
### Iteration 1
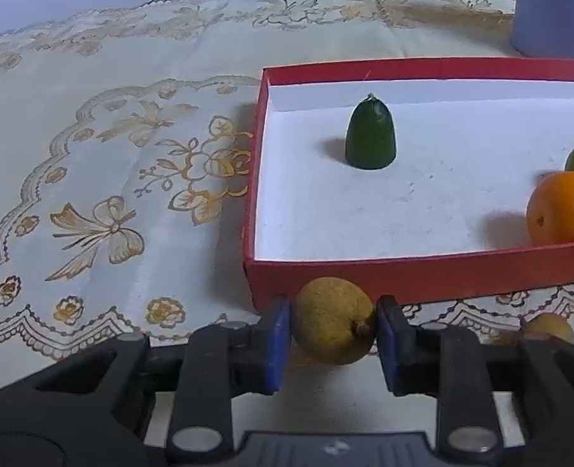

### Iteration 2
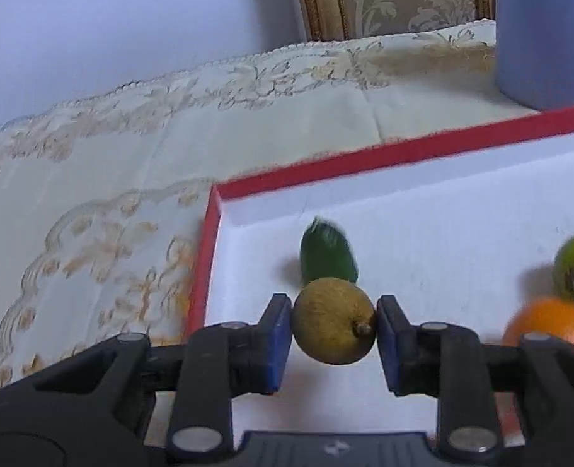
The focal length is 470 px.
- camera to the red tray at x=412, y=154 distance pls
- 11.4 inches
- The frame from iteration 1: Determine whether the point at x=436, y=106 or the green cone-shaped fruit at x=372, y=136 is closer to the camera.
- the green cone-shaped fruit at x=372, y=136
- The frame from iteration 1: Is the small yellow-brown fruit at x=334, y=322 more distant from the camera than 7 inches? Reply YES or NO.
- NO
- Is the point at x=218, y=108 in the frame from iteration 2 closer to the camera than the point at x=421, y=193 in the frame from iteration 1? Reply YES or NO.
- NO
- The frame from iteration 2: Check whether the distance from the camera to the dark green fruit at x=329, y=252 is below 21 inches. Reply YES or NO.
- YES
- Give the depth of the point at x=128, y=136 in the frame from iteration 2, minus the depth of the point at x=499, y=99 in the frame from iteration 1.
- 6.6 inches
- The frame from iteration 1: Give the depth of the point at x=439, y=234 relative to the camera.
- 9.0 inches
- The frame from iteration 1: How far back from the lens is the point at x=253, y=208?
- 8.4 inches
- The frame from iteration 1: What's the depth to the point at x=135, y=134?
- 12.8 inches
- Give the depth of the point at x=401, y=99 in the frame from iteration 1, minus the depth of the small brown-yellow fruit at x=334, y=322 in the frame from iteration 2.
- 7.4 inches
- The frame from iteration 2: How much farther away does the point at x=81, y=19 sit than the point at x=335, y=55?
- 9.8 inches
